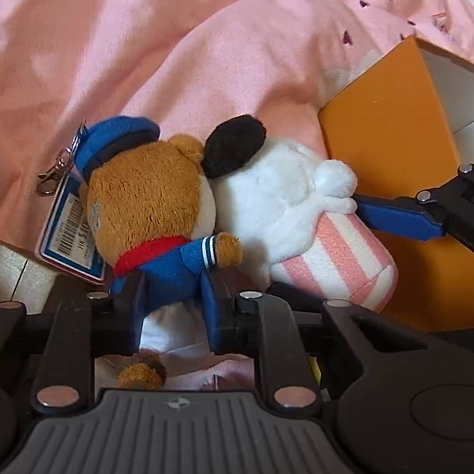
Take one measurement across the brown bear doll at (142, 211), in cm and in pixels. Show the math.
Real size ≈ 5.5 cm
Edge pixels: (91, 228), (210, 191)
Size in pixels = sqrt((210 - 91)^2 + (228 - 191)^2) = 125 px
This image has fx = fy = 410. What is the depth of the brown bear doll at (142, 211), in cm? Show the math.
Distance from the camera = focal length * real size / size in pixels = 410 * 5.5 / 125 = 18.0 cm
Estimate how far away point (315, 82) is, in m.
0.306
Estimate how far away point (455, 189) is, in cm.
15.6
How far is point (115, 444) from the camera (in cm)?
5.0
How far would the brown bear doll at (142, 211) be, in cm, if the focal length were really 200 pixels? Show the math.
Distance from the camera = focal length * real size / size in pixels = 200 * 5.5 / 125 = 8.8 cm
